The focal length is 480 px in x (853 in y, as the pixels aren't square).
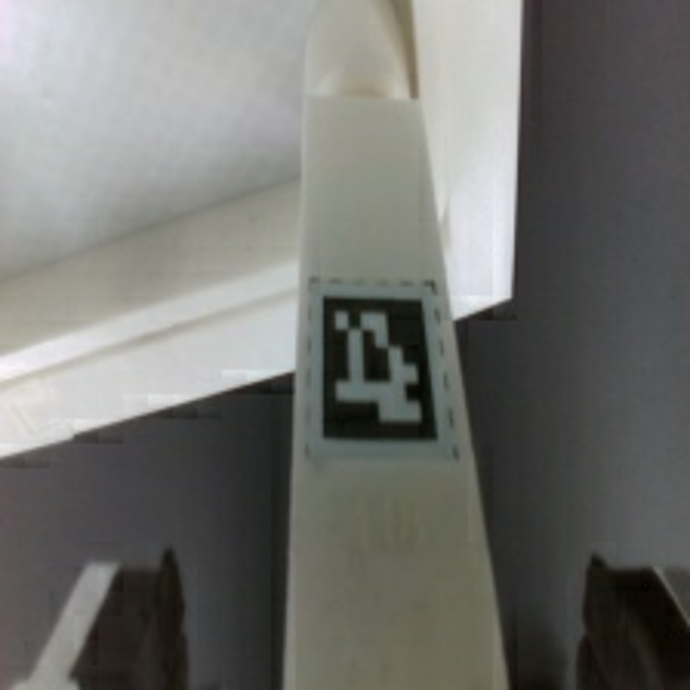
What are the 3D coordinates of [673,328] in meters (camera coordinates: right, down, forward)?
(0.149, -0.003, 0.225)

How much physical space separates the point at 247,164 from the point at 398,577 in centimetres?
12.5

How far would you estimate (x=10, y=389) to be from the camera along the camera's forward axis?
7.16 inches

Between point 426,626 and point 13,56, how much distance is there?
16.5 cm

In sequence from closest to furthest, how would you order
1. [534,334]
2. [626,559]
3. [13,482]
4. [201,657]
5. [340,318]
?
[340,318]
[534,334]
[13,482]
[626,559]
[201,657]

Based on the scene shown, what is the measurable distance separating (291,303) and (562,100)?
0.340 ft

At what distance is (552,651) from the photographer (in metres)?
0.375

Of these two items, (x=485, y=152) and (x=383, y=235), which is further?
(x=485, y=152)

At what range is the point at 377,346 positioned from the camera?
0.093 metres

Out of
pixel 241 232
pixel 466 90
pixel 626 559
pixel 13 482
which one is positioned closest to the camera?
pixel 466 90

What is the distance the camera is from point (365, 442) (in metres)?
0.083

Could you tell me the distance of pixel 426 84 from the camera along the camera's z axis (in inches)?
5.36

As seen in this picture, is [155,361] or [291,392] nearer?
[155,361]

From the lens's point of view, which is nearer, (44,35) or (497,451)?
(44,35)

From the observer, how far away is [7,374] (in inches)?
7.01

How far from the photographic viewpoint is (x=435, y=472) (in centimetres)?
8.1

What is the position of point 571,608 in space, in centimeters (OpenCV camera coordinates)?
(15.6, 10.7, 34.5)

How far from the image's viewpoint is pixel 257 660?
36.0 cm

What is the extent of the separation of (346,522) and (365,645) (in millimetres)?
11

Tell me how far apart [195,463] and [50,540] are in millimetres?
99

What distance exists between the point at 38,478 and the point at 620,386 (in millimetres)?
299

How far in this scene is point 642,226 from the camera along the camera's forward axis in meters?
0.199

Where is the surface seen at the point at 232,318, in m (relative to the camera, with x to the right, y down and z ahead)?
(-0.042, -0.004, 0.172)
